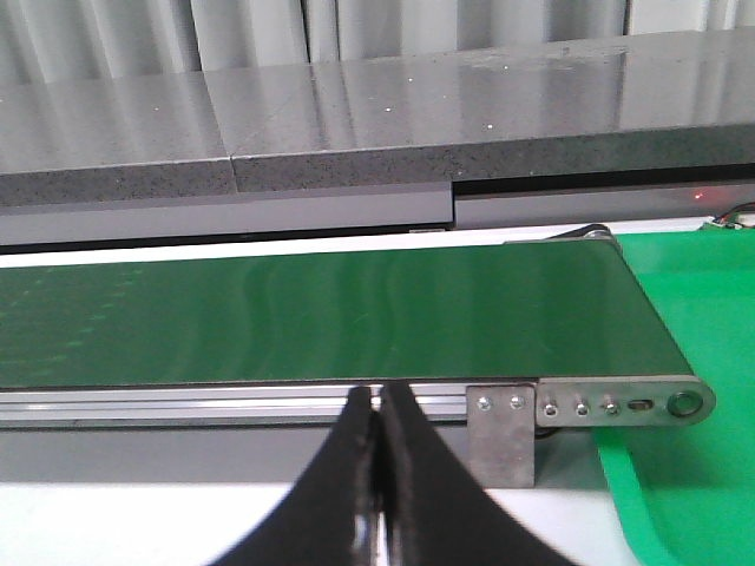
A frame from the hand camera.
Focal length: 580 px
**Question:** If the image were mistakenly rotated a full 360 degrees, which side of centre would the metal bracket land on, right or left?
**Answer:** Right

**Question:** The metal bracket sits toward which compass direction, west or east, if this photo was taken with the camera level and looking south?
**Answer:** West

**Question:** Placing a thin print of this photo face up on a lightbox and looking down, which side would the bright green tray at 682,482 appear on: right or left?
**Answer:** Right

